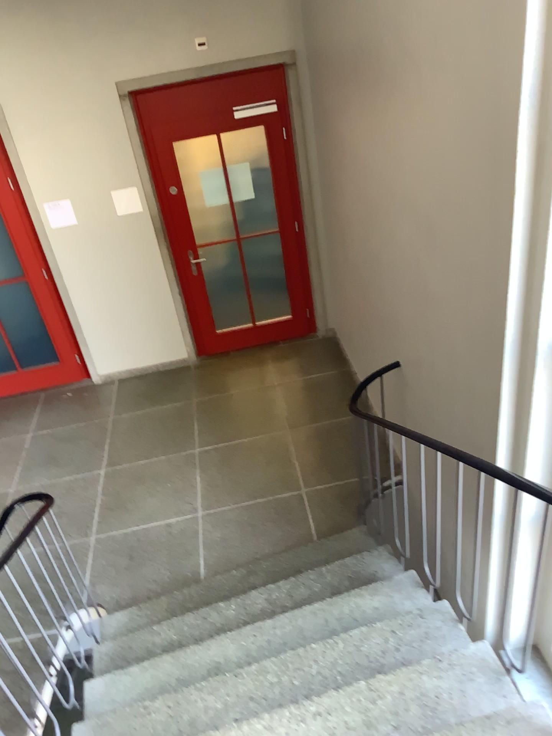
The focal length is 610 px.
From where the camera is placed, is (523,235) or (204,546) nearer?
(523,235)

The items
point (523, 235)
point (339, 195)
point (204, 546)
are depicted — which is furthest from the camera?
point (339, 195)

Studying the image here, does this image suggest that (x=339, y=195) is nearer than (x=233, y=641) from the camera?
No

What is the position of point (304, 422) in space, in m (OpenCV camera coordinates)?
(0.22, 0.45, 4.81)

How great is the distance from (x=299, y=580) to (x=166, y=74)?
3.68m

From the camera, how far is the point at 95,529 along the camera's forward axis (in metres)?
4.15

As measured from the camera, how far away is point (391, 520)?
351 cm

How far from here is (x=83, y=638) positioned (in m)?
2.56

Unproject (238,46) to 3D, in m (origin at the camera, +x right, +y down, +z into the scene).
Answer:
(-0.28, -2.36, 4.51)

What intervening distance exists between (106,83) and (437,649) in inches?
168

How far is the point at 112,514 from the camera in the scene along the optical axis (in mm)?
4250

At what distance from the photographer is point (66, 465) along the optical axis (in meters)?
4.73

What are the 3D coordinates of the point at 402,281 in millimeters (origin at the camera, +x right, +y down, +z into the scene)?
(674, -452, 3279)

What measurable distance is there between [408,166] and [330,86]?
1458mm

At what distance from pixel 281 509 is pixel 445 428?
4.96 ft

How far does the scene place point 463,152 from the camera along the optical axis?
7.13 ft

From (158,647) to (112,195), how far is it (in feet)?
11.4

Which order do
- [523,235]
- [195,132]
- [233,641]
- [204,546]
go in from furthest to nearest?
[195,132], [204,546], [233,641], [523,235]

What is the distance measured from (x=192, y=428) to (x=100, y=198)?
2005 millimetres

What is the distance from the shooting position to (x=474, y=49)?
6.35 ft

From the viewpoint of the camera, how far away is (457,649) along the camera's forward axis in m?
2.35

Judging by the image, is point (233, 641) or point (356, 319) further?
point (356, 319)

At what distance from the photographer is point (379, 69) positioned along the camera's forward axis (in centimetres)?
291
